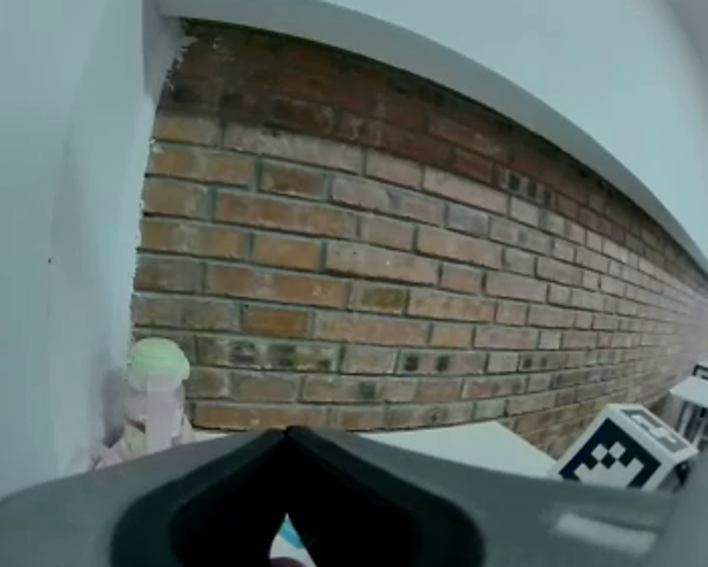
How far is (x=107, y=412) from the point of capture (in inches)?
13.21

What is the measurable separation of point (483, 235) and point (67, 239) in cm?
70.4

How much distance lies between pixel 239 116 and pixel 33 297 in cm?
39.1

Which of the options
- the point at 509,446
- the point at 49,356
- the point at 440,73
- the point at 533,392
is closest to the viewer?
the point at 49,356

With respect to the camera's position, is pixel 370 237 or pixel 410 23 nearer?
pixel 410 23

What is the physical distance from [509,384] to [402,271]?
1.450 feet

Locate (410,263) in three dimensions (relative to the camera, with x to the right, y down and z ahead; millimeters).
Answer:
(106, -38, 575)

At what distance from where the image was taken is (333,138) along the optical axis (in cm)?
49.1

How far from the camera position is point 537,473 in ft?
1.688

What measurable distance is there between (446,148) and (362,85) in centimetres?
20.6

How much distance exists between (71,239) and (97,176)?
0.281ft

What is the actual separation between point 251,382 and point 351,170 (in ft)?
1.320

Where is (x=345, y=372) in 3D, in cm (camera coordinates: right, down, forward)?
(-1.2, 16.2, 54.5)

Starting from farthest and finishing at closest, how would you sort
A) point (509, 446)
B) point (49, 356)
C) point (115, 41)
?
point (509, 446)
point (115, 41)
point (49, 356)

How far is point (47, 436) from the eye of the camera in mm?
190

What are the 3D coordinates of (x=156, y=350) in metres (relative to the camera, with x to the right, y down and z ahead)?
(-0.237, 0.083, 0.314)

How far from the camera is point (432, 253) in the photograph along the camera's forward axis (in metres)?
0.594

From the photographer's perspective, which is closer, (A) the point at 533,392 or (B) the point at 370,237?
(B) the point at 370,237

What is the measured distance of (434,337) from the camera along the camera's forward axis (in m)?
0.617

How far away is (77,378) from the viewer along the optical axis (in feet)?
0.836

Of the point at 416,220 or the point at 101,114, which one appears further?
the point at 416,220

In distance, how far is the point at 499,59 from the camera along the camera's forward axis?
436 mm

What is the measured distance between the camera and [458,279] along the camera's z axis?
0.626 m
